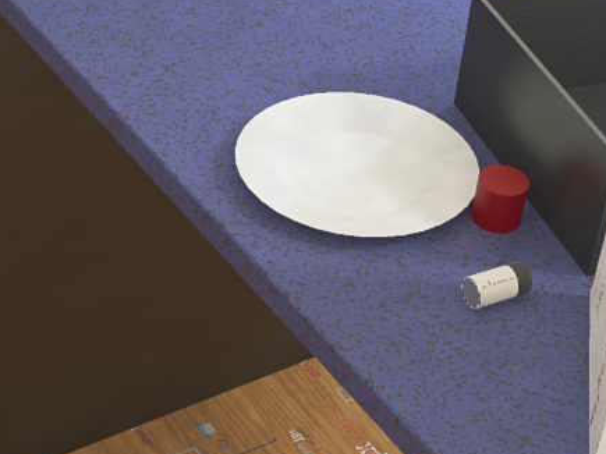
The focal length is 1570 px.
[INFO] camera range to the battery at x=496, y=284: 122 centimeters
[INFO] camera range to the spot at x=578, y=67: 148 centimeters
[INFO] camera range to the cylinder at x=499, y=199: 129 centimeters
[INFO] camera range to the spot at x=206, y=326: 215 centimeters
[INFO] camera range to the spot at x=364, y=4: 159 centimeters
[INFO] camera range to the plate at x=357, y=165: 136 centimeters
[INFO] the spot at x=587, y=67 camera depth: 149 centimeters
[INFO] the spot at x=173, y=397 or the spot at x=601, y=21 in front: The spot at x=601, y=21
